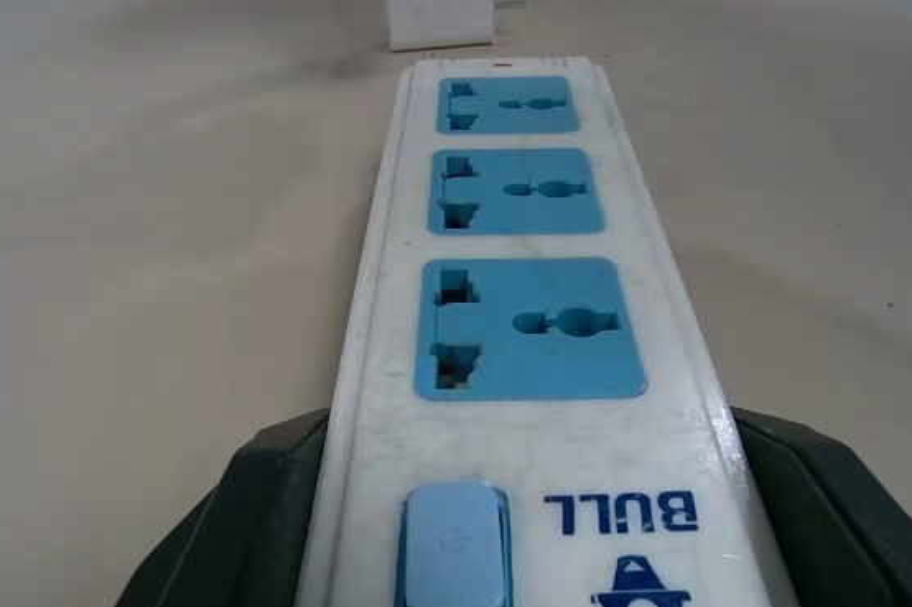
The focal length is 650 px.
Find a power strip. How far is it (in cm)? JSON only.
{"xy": [545, 569], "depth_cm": 7.2}
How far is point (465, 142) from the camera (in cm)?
14.3
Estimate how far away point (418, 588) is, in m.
0.068
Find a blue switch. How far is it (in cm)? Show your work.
Position in the image: (453, 561)
Endpoints: (399, 565), (509, 565)
Apparent size = 509 - 399 = 110 px
True size ~ 1.2 cm
Distance = focal length * true size / apparent size = 650 * 1.2 / 110 = 7.1 cm
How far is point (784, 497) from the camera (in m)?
0.075
